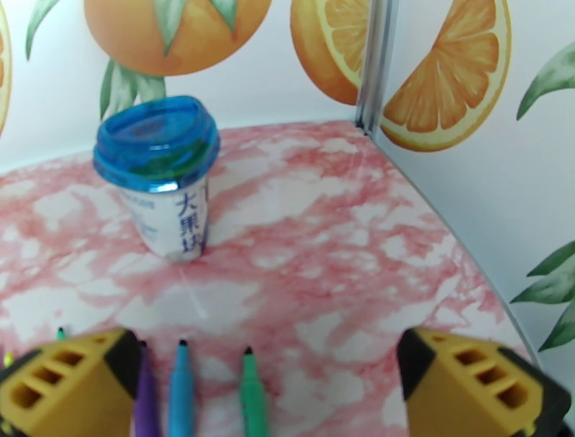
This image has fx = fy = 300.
Operator: Depth of the blue lid at pixel 158,180 from the viewer?
Robot: ~165 millimeters
Operator: Depth of point 463,116 from the viewer?
Robot: ~297 millimeters
Operator: Depth of point 417,201 from the viewer?
Robot: ~315 millimeters
Operator: Depth of point 400,121 from the viewer?
Robot: ~425 millimeters
Operator: Depth of point 292,197 from the viewer?
Robot: ~309 millimeters
Operator: Depth of point 420,274 from the viewer?
Robot: ~235 millimeters
